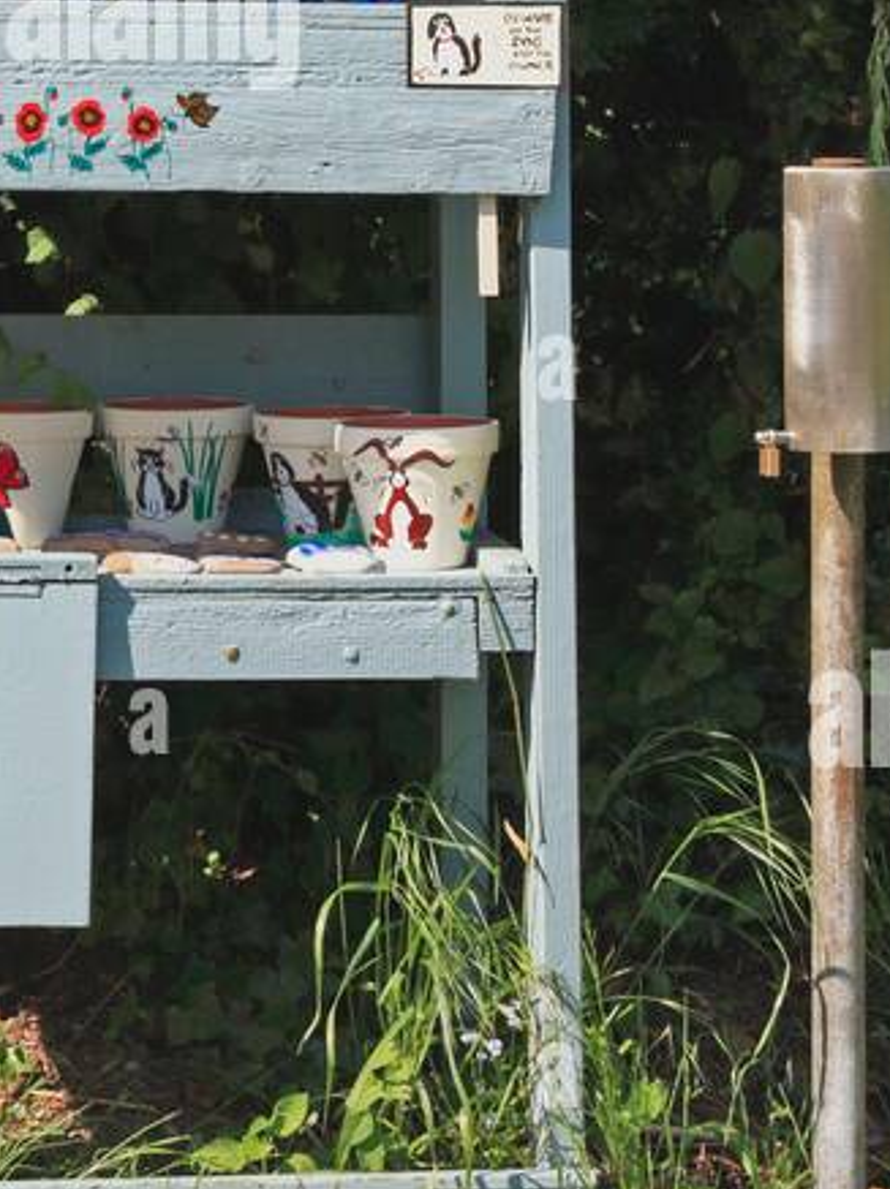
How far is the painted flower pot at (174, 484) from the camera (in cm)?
396.9
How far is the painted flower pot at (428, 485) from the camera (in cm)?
382.0
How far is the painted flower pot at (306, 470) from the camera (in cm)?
393.0
